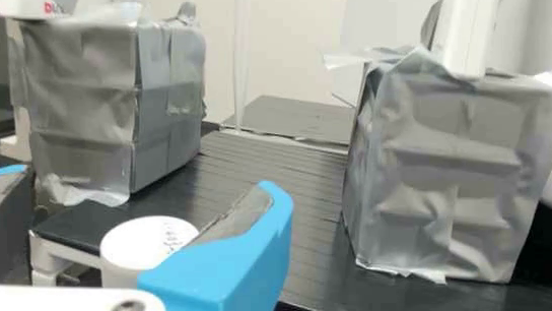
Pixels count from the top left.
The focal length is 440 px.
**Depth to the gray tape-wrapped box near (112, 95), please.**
Approximately 289 millimetres.

